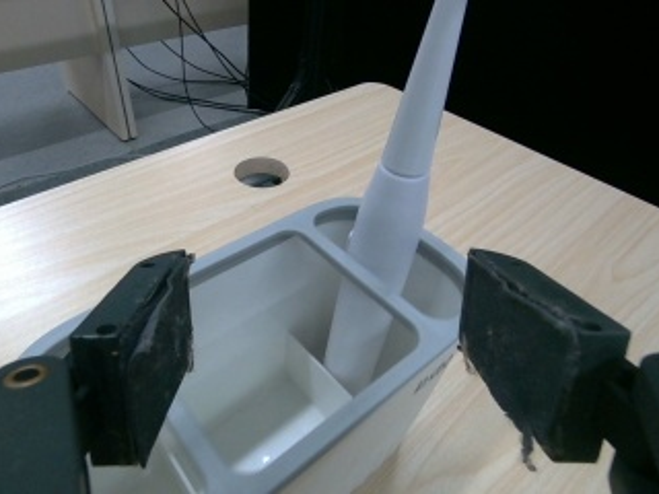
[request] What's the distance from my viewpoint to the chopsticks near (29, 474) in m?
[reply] I can't spot any chopsticks.
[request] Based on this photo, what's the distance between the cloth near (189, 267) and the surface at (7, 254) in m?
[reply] I don't see the cloth anywhere in the frame.
[request] Where in the image do you see the white toothbrush-like handle, and how far from the camera (in m)?
[reply] (392, 227), 0.151 m
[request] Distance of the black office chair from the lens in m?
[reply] I'd need a view that shows the black office chair, and this one doesn't.
